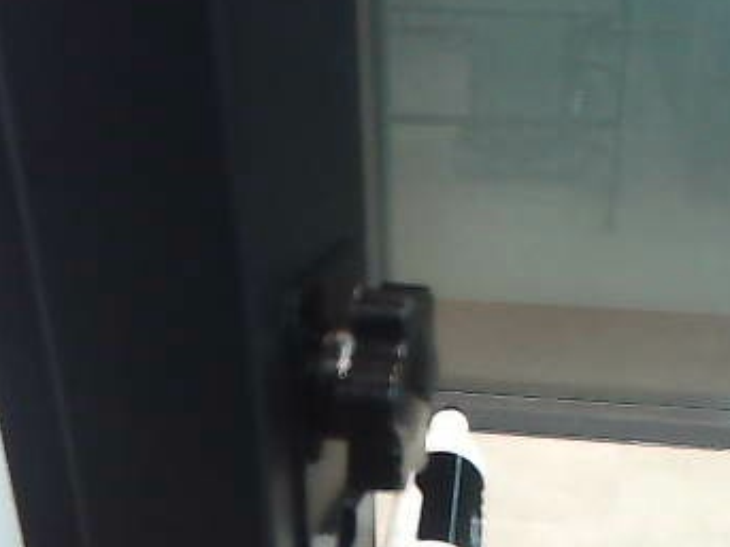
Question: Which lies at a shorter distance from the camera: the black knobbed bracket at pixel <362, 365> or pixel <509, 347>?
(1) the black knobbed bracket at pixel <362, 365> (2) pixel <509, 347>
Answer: 1

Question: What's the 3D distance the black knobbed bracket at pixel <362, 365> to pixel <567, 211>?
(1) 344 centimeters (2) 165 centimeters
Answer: 2

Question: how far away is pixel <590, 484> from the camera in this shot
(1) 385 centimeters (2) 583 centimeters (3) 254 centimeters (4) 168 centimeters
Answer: 4

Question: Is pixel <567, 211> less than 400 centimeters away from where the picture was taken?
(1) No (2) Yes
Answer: 2

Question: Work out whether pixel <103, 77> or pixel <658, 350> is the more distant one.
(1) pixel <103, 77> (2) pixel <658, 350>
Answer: 2

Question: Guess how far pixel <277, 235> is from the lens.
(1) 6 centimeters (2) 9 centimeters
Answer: 2

